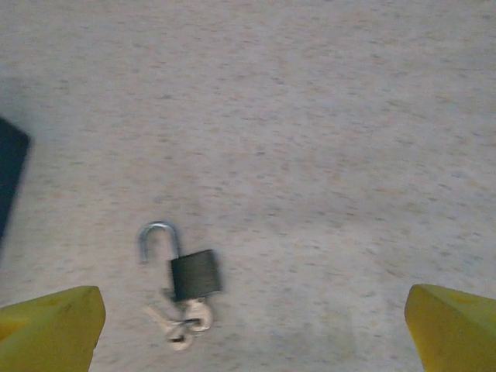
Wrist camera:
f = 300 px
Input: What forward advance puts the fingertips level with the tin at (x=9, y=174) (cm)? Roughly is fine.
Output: 15cm
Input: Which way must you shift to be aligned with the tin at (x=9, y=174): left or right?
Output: left
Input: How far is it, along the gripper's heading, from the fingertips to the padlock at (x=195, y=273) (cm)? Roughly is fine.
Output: 9cm
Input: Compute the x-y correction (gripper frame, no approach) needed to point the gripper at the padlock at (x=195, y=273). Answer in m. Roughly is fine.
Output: left: 0.04m, down: 0.06m
